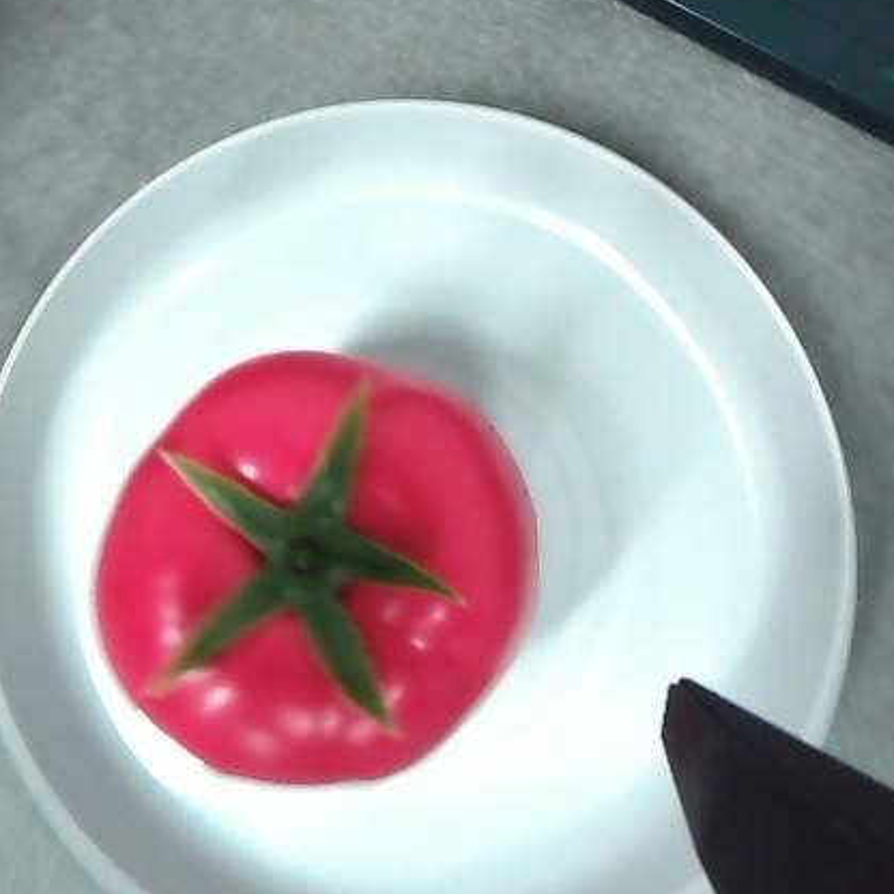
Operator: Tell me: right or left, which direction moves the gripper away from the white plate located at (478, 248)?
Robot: left
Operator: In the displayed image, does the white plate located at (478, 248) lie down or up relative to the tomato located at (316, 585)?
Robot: up
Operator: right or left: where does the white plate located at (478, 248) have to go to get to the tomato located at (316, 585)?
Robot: left
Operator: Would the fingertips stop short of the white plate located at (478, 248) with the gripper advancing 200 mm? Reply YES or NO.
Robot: NO
